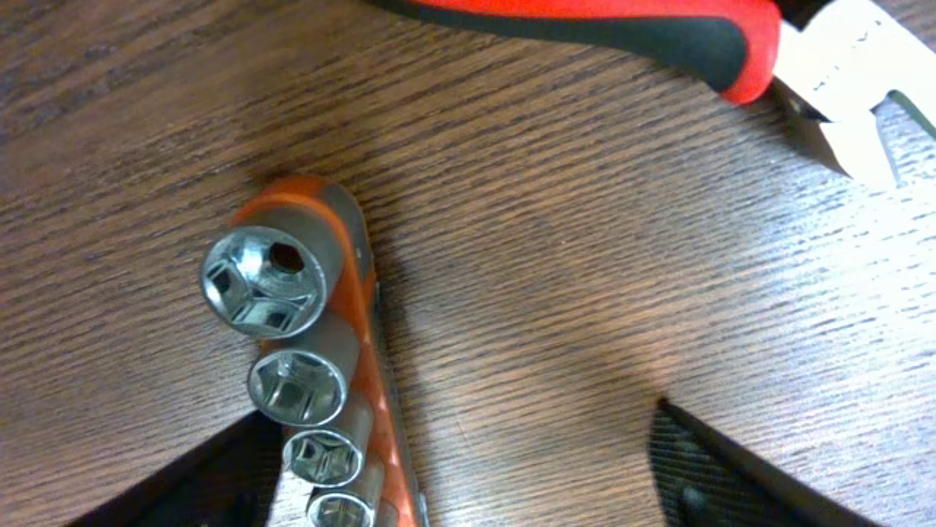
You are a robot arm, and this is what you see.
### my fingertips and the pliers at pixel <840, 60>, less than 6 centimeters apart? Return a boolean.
false

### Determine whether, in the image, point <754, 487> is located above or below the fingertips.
below

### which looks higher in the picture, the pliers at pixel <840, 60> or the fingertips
the pliers at pixel <840, 60>

